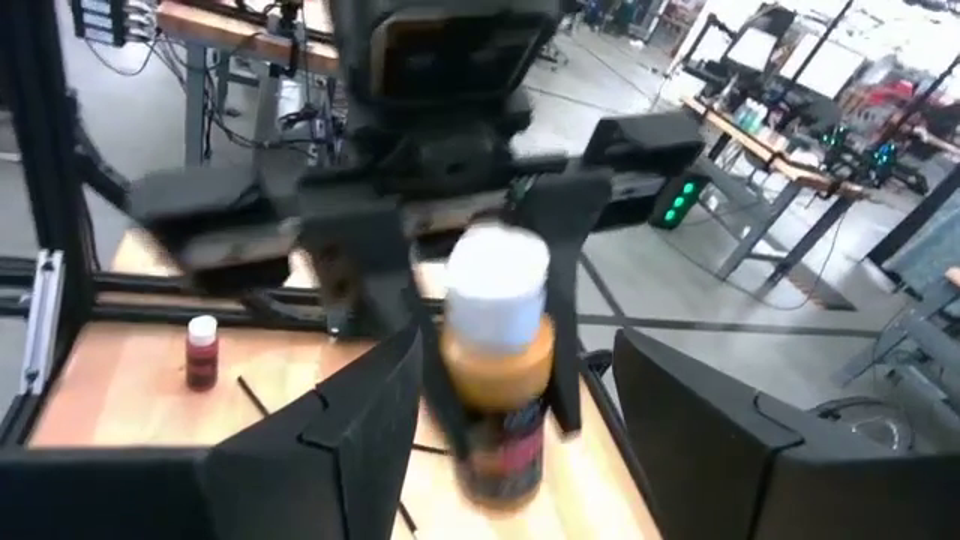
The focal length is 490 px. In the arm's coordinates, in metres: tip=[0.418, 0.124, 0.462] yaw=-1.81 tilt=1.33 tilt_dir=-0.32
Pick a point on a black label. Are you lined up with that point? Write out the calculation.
Black label: at (501, 471)
Where the gripper would land if lowered straight down: (468, 454)
Error right in the picture ≈ 0.012 m
Error up in the picture ≈ 0.001 m
Picture right, in the arm's axes = (cos(yaw), sin(yaw)) = (cos(-1.81), sin(-1.81)) = (-0.237, -0.972)
Picture up, in the arm's axes = (-sin(yaw), cos(yaw)) = (0.972, -0.237)
Move = error right × picture right + error up × picture up = 0.012 × (-0.237, -0.972) + 0.001 × (0.972, -0.237) = (-0.002, -0.012) m
Target = tip + move = (0.418, 0.124) + (-0.002, -0.012) = (0.416, 0.112) m
Length of the move = √((-0.002)² + (-0.012)²) = 0.012 m
Lined up (within 0.02 m)? 0.012 < 0.02, so yes
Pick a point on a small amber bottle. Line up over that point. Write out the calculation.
Small amber bottle: at (498, 327)
Where the gripper would land if lowered straight down: (468, 454)
Error right in the picture ≈ -0.004 m
Error up in the picture ≈ 0.011 m
Picture right, in the arm's axes = (cos(yaw), sin(yaw)) = (cos(-1.81), sin(-1.81)) = (-0.237, -0.972)
Picture up, in the arm's axes = (-sin(yaw), cos(yaw)) = (0.972, -0.237)
Move = error right × picture right + error up × picture up = -0.004 × (-0.237, -0.972) + 0.011 × (0.972, -0.237) = (0.012, 0.001) m
Target = tip + move = (0.418, 0.124) + (0.012, 0.001) = (0.430, 0.125) m
Length of the move = √(0.012² + 0.001²) = 0.012 m
Already lined up (within 0.02 m)? 0.012 < 0.02, so yes
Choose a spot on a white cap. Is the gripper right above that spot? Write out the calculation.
White cap: at (498, 263)
Where the gripper would land if lowered straight down: (468, 454)
Error right in the picture ≈ -0.006 m, ignoring height (the point only appears right of the landing spot because of the viewpoint)
Error up in the picture ≈ 0.025 m
Picture right, in the arm's axes = (cos(yaw), sin(yaw)) = (cos(-1.81), sin(-1.81)) = (-0.237, -0.972)
Picture up, in the arm's axes = (-sin(yaw), cos(yaw)) = (0.972, -0.237)
Move = error right × picture right + error up × picture up = -0.006 × (-0.237, -0.972) + 0.025 × (0.972, -0.237) = (0.026, 0.000) m
Target = tip + move = (0.418, 0.124) + (0.026, 0.000) = (0.444, 0.124) m
Length of the move = √(0.026² + 0.000²) = 0.026 m
Lined up (within 0.02 m)? 0.026 ≥ 0.02, so no
